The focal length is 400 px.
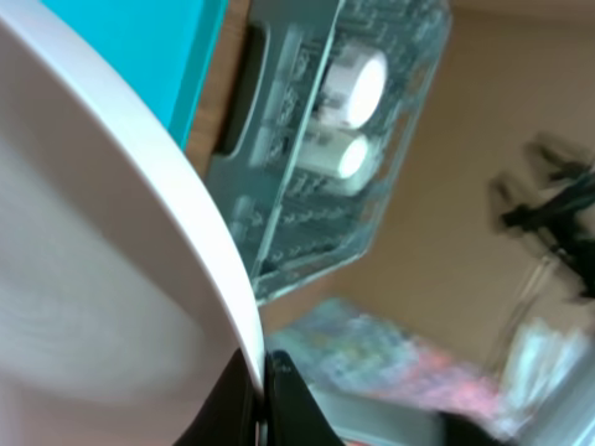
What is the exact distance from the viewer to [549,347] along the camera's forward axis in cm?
99.9

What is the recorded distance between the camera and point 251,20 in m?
0.443

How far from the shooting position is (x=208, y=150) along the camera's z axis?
46.8cm

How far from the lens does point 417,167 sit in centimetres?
101.1

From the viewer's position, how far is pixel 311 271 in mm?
704

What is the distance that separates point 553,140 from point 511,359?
52.9 centimetres

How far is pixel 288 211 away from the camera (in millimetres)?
599

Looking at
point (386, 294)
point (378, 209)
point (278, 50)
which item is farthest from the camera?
point (386, 294)

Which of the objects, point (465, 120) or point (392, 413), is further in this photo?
point (465, 120)

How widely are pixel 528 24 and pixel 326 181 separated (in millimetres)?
631

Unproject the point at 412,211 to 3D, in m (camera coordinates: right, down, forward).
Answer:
(0.283, -0.029, 1.034)

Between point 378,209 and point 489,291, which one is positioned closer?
point 378,209

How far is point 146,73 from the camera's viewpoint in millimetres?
350

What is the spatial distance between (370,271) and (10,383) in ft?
3.306

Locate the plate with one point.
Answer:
[25,236]

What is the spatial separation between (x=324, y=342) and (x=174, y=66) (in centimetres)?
97.2

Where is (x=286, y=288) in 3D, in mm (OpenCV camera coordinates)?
(-18, 101, 627)

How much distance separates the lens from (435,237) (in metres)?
1.026
